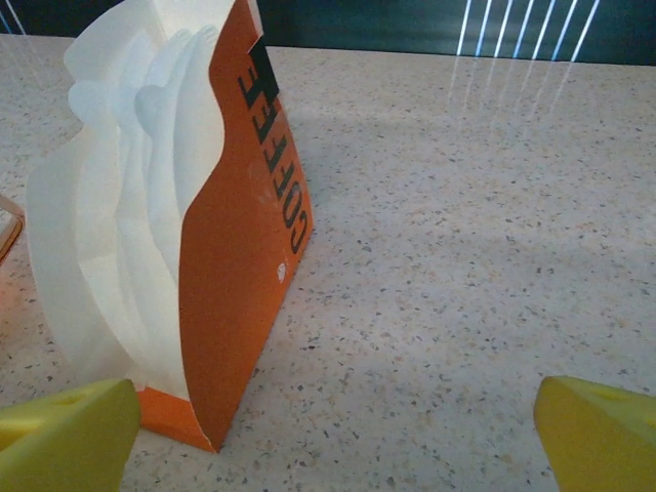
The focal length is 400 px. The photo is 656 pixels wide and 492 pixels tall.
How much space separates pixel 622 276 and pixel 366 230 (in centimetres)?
14.1

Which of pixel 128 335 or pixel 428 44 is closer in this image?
pixel 128 335

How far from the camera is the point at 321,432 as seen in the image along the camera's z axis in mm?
165

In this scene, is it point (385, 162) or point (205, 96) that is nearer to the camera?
point (205, 96)

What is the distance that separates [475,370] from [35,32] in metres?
0.59

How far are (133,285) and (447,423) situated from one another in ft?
0.44

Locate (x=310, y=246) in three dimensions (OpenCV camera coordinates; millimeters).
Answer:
(-11, -2, 234)

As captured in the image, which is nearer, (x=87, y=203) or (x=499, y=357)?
(x=87, y=203)

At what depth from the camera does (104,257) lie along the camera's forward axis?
14.6 cm

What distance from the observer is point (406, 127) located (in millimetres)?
318

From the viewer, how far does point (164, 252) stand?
0.432ft

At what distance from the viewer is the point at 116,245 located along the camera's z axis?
0.476 ft

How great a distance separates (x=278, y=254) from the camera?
191 millimetres

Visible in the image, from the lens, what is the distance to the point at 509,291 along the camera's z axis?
0.21 m

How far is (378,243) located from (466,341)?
7.5 cm

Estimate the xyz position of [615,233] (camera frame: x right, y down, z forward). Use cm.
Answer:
(17.0, -1.0, 23.6)

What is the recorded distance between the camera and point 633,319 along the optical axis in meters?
0.20

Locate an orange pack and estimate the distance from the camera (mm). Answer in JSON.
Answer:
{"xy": [241, 256], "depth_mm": 155}
